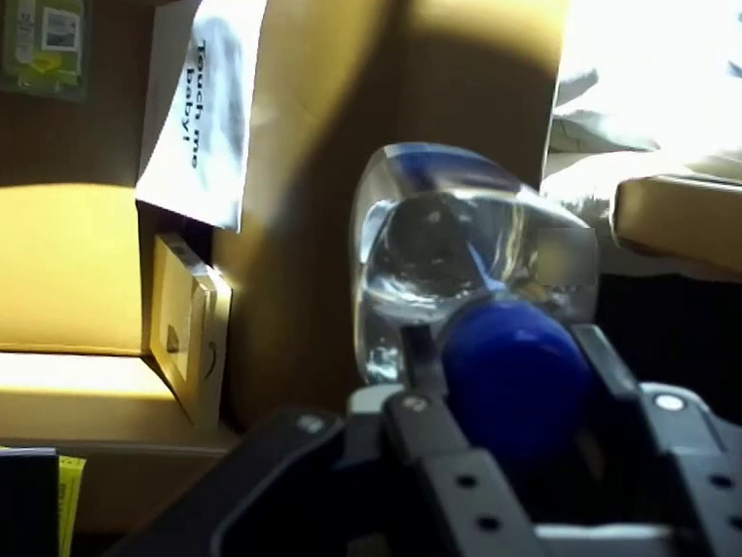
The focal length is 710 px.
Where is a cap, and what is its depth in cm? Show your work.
Location: (518, 377)
Edge pixels: (450, 331), (577, 432)
Apparent size = sqrt((577 - 450)^2 + (432 - 331)^2) = 162 px
Physical size: about 3.4 cm
Depth = focal length * physical size / apparent size = 710 * 3.4 / 162 = 14.9 cm
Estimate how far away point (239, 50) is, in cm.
64.6
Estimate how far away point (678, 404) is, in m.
0.128
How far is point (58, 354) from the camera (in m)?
0.952
